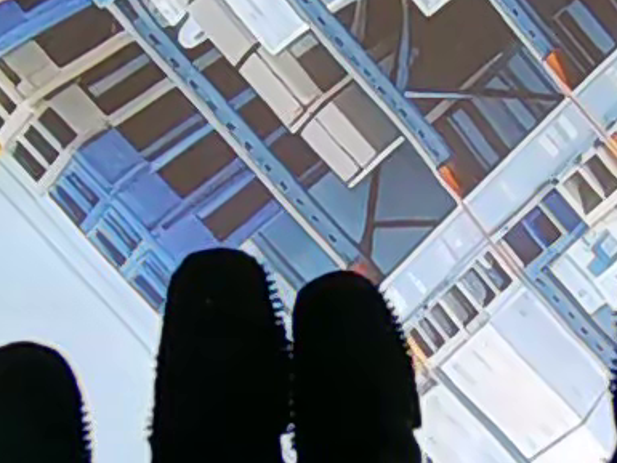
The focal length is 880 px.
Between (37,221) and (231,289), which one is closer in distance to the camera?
(231,289)

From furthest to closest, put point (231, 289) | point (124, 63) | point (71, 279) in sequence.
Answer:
point (124, 63) → point (71, 279) → point (231, 289)

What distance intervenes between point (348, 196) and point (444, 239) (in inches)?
2.77

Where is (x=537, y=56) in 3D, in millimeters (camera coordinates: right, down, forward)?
(167, -125, 632)

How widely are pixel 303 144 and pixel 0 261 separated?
0.181 meters

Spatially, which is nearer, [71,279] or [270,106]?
[71,279]

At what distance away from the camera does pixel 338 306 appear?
5.49 inches

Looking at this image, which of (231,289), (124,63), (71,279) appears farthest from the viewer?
(124,63)

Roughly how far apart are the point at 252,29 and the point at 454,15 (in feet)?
0.515

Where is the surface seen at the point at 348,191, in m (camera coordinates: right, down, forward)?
(0.025, -0.023, 0.522)

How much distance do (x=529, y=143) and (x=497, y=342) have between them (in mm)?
149

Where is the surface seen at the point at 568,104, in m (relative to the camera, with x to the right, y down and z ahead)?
(0.189, -0.091, 0.631)

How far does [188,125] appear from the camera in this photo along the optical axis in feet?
1.605

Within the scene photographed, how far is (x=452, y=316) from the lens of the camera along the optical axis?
529 millimetres

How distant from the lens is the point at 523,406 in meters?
0.533

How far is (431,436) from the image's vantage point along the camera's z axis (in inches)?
19.65

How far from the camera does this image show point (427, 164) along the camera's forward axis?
55.7 cm

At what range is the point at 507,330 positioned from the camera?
1.791 feet

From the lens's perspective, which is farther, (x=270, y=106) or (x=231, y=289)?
(x=270, y=106)

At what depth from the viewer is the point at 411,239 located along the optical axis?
533 mm

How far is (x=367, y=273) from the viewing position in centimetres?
51.2

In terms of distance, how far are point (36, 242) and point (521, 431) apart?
0.303 meters

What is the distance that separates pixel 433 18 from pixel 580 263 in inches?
7.64
